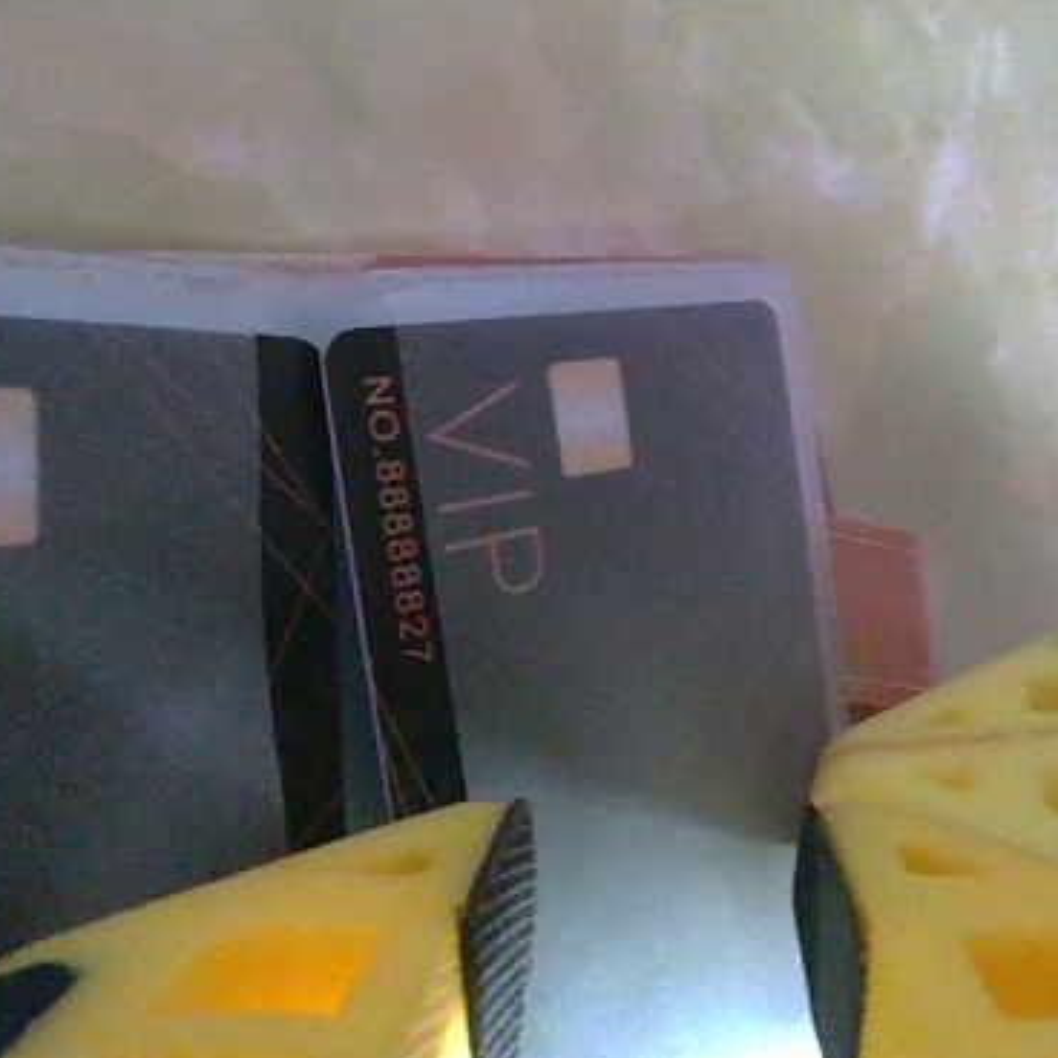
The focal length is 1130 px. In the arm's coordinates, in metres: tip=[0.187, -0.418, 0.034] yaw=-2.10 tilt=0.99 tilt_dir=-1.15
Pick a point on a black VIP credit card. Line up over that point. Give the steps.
Black VIP credit card: at (35, 633)
Where the gripper would land: (589, 779)
Error right in the image ≈ -0.048 m
Error up in the image ≈ 0.010 m
Image right, in the arm's axes = (cos(yaw), sin(yaw)) = (cos(-2.10), sin(-2.10)) = (-0.505, -0.863)
Image up, in the arm's axes = (-sin(yaw), cos(yaw)) = (0.863, -0.505)
Move = error right · image right + error up · image up = -0.048 · (-0.505, -0.863) + 0.010 · (0.863, -0.505) = (0.033, 0.036) m
Goal = tip + move = (0.187, -0.418) + (0.033, 0.036) = (0.220, -0.382) m
Length of the move = √(0.033² + 0.036²) = 0.049 m
Already lined up (within 0.02 m)? 0.049 ≥ 0.02, so no
